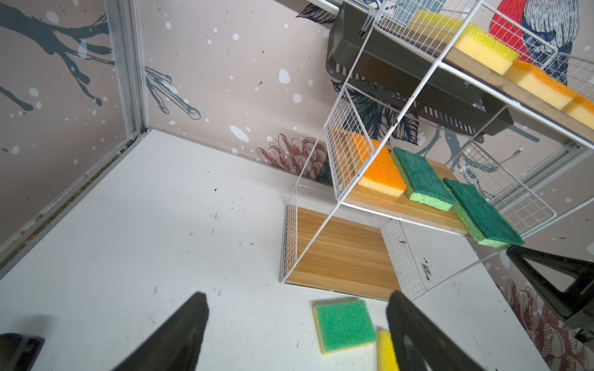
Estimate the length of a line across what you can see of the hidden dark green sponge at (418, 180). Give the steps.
True size ≈ 12.5 cm
Edge pixels: (395, 147), (439, 209)
Apparent size = √((439 - 395)² + (209 - 147)²) = 76 px
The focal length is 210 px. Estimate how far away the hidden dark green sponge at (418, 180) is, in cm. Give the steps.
Depth = focal length × true size / apparent size = 210 × 12.5 / 76 = 34.5 cm
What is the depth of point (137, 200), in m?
0.426
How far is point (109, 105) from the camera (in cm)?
48.9
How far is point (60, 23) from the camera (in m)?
0.340
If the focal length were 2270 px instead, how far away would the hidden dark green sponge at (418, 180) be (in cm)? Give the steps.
Depth = focal length × true size / apparent size = 2270 × 12.5 / 76 = 373.4 cm
